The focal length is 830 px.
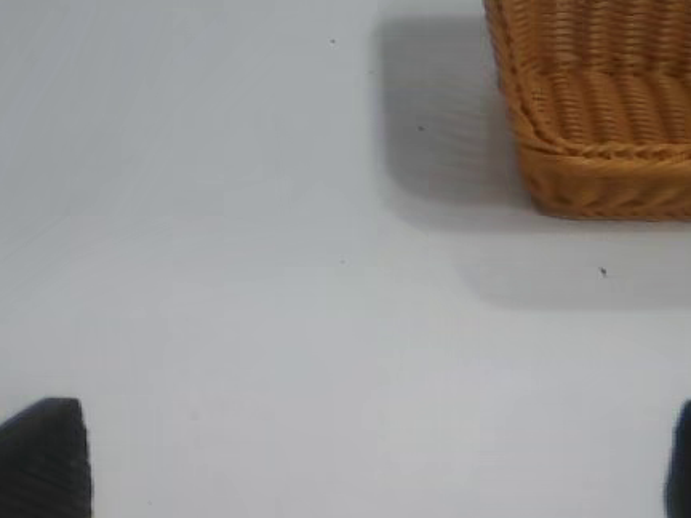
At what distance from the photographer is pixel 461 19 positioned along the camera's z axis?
0.546 meters

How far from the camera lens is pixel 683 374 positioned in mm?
381

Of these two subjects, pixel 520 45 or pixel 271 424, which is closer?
pixel 271 424

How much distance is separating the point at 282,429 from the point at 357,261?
0.099m

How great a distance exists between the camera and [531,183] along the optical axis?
423mm

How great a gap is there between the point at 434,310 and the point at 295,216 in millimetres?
93

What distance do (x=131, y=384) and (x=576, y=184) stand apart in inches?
9.02

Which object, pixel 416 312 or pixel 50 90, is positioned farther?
pixel 50 90

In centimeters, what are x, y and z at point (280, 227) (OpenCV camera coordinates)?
(-3.4, -1.6, 43.6)

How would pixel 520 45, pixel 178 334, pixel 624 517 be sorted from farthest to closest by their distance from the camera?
pixel 520 45 → pixel 178 334 → pixel 624 517

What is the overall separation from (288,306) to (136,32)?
0.231 m

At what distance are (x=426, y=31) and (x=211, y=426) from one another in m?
0.301

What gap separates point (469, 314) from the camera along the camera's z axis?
0.402m

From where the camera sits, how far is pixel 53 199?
1.472 feet

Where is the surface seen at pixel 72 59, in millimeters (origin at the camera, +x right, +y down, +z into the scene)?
(-165, -121, 516)

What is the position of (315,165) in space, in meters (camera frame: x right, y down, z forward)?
(-0.016, -0.052, 0.464)

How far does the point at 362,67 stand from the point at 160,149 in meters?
0.135

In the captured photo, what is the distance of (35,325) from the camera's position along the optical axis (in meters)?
0.402

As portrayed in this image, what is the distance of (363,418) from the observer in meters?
0.370

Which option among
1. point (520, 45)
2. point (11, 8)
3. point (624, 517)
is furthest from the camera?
point (11, 8)

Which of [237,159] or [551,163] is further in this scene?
[237,159]

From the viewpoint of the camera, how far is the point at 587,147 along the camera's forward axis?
372 mm

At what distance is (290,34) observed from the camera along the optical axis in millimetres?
534
